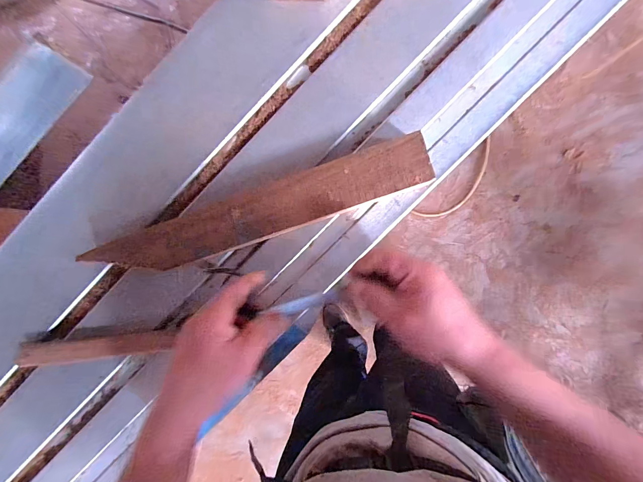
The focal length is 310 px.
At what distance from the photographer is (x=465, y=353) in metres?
0.243

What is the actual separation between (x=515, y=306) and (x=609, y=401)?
44.0 cm

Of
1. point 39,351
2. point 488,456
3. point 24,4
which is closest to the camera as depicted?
point 488,456

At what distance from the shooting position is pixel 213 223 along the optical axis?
0.365 metres

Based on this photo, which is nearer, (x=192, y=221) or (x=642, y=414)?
(x=192, y=221)

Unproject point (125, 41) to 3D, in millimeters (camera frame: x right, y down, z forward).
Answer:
(-846, -861, 1349)

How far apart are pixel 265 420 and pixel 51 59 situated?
1.293 meters

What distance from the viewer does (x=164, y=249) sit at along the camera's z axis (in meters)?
0.372

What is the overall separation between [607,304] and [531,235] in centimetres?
32.1

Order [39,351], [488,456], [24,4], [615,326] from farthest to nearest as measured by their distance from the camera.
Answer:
[24,4], [615,326], [39,351], [488,456]

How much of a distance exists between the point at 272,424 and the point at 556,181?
4.636 ft

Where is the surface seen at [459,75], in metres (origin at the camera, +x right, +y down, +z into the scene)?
(0.165, -0.198, 0.375)

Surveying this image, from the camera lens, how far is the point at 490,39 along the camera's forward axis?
1.215ft

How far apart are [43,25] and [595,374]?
274.8cm

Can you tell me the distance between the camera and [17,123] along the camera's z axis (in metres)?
0.411

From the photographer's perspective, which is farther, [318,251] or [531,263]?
[531,263]

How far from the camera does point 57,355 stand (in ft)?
1.450

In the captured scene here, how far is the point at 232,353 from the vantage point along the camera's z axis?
0.277 metres

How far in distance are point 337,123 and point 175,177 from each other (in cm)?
23.5

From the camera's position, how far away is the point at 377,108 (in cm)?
39.5

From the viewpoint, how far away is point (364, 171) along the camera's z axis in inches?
13.70

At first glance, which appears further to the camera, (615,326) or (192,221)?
(615,326)

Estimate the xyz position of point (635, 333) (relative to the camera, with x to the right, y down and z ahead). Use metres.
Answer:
(1.072, 0.317, 1.070)
